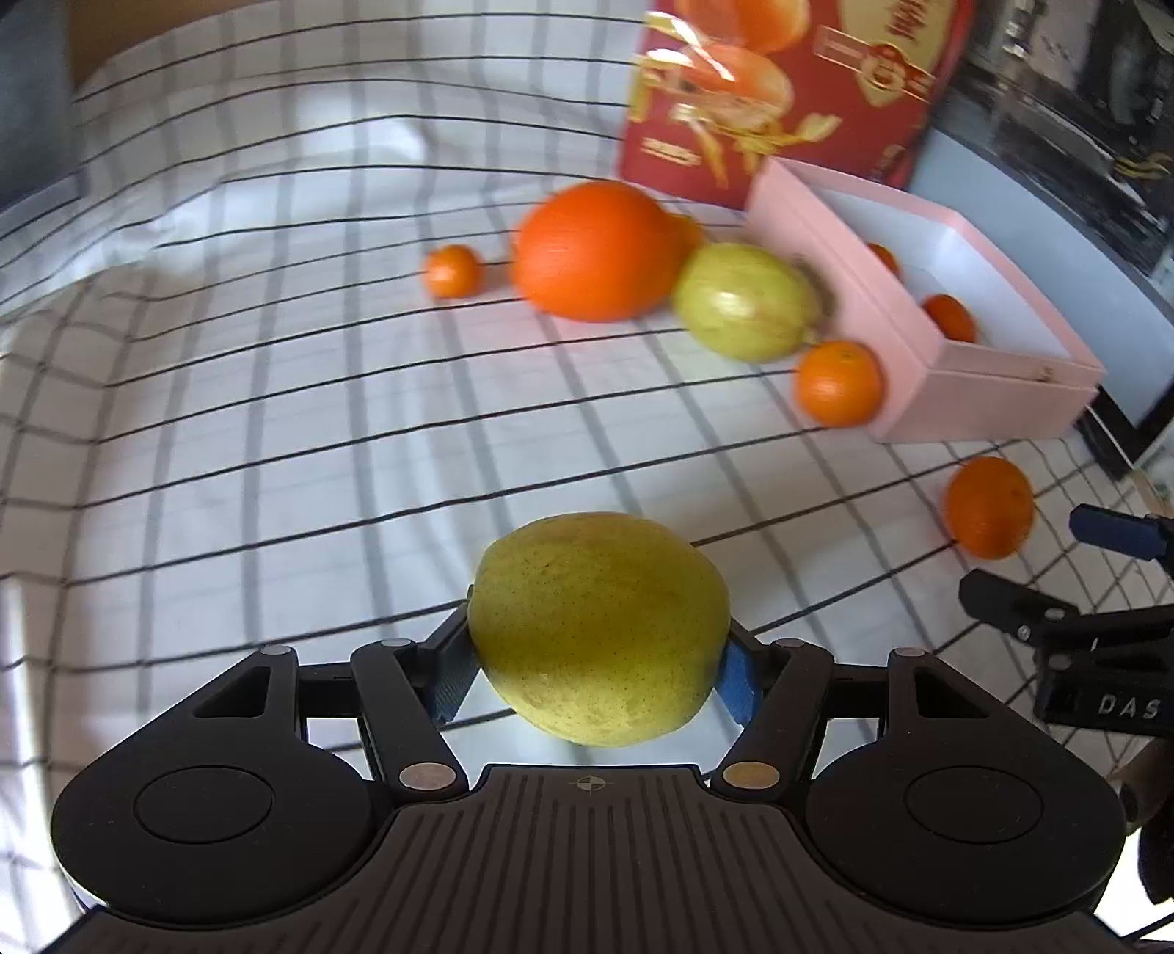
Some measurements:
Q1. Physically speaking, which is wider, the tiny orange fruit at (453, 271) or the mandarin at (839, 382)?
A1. the mandarin

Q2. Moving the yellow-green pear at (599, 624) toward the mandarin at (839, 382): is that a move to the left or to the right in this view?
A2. right

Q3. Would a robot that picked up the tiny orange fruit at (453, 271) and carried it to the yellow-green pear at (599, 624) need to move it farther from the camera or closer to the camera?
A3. closer

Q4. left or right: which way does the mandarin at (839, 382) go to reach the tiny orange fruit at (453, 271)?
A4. left

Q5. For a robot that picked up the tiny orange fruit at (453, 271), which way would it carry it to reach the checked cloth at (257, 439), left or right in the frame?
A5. left

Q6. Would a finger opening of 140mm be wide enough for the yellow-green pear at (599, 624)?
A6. yes

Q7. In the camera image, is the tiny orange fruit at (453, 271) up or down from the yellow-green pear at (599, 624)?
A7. up

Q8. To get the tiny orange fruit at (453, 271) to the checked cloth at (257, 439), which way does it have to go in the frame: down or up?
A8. down

